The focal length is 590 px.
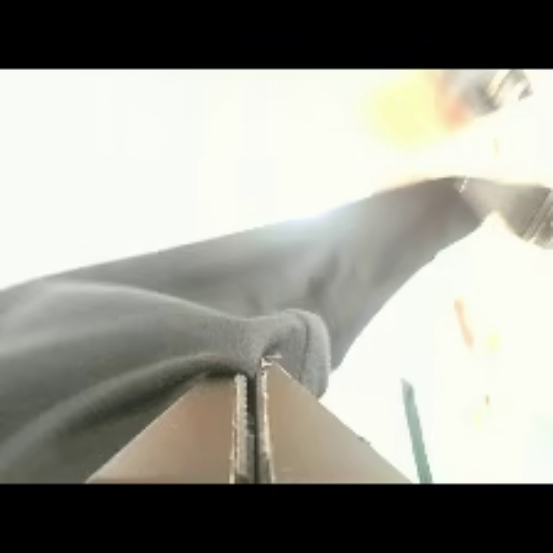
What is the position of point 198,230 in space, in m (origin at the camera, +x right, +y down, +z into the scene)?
(-0.066, -0.062, 0.669)

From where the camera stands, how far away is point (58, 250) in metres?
0.510

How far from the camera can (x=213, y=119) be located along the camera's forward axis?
74.3 cm

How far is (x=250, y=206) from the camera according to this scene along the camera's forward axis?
75.3 cm

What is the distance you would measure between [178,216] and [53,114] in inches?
6.72

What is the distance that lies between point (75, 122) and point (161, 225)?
0.135 m

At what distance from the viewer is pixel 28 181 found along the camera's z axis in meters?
0.500

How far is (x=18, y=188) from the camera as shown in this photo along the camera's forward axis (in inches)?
19.49

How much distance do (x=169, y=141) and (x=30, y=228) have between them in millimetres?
221

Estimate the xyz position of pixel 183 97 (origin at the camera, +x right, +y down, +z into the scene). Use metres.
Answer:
(-0.087, -0.222, 0.698)

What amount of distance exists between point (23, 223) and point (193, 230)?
211mm

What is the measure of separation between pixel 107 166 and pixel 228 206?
0.182m

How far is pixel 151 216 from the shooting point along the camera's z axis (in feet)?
2.025

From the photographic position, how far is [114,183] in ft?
1.911

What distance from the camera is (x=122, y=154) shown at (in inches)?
23.56

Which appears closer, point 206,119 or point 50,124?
point 50,124

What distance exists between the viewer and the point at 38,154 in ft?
1.683

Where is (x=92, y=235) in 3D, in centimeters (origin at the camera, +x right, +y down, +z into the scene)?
(-15.1, -4.6, 54.5)

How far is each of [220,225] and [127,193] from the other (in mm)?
140
